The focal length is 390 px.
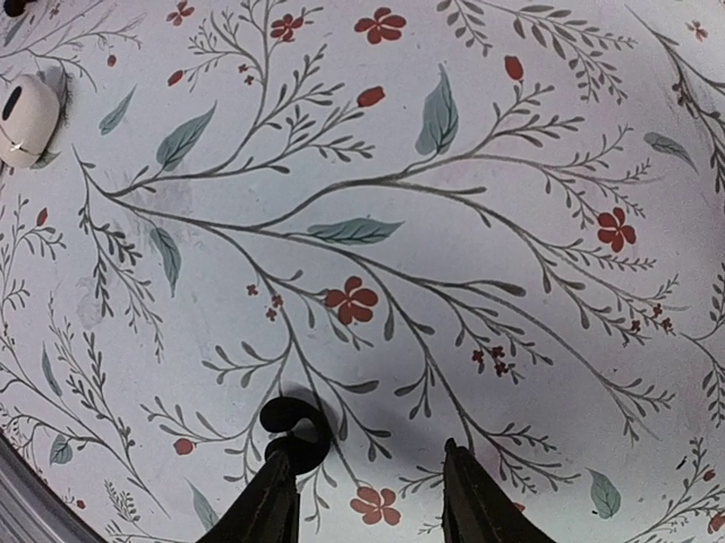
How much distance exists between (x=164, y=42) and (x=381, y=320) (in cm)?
14.8

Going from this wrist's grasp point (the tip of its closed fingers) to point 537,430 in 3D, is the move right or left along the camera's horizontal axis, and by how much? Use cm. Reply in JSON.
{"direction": "right", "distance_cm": 5.5}

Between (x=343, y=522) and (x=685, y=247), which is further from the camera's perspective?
(x=343, y=522)

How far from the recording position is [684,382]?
0.099m

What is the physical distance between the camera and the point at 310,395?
122mm

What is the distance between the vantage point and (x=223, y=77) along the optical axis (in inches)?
5.02

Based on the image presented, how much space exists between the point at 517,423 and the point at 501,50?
123mm

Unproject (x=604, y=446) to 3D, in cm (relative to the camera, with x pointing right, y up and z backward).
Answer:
(8.2, -6.0, -10.4)

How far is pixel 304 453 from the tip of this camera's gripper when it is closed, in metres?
0.036

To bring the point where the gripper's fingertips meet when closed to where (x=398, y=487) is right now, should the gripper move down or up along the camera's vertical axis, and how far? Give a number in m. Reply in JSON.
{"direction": "down", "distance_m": 0.022}

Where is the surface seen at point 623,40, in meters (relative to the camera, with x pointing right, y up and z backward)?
(0.095, 0.084, -0.102)

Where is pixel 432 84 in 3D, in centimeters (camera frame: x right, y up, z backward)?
(2.2, 6.0, -11.5)

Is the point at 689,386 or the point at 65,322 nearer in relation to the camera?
the point at 689,386

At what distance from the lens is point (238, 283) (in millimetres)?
126

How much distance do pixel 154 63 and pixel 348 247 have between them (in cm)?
11.9

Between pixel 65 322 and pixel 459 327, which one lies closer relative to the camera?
pixel 459 327

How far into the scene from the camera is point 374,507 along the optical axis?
0.387 feet

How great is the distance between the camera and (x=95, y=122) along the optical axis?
140 millimetres

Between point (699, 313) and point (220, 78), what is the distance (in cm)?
19.5

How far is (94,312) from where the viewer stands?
139mm

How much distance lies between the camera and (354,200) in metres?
0.119

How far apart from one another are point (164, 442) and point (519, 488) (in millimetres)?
136

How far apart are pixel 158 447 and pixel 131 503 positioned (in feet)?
0.150

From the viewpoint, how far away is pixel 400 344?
0.117 metres

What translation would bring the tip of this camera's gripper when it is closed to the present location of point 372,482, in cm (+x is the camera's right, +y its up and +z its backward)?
(0.1, -2.1, -2.5)
